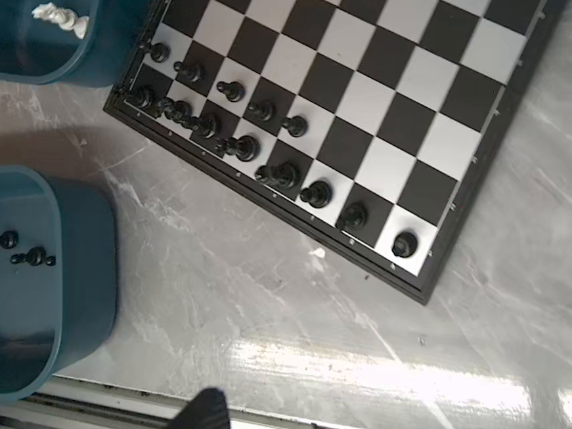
Prompt: which one is more distant point (480,405) or point (77,154)
Response: point (77,154)

Prompt: How far into the scene is point (328,38), counting from the camera? I need it in inches. No need to be exact. Leave out the unit.
Response: 13

Prompt: Which one is more in the foreground, point (18,51) or point (284,39)?
Response: point (284,39)

Prompt: What distance is there between point (480,405) and point (18,51)? I need it in inches. No need to be exact. Leave out the unit.
Response: 20

Prompt: Tell me if point (111,163) is nearer to the camera than 9 inches. Write 1 for yes and 0 for no.
Response: 0

Prompt: Depth to point (52,424), please. I need it in inches. No need to be exact. Leave out the unit.
Response: 19

Prompt: Kindly provide the distance between point (52,424) and point (284,39). I need it in inches. No need to be exact. Leave out the unit.
Response: 15

